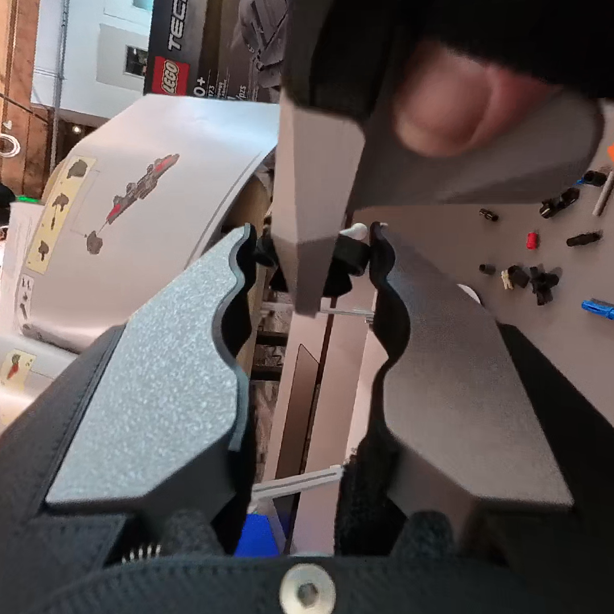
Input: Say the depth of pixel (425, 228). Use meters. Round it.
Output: 0.40m
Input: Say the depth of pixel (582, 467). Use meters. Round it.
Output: 0.07m
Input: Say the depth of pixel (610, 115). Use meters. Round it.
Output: 0.24m
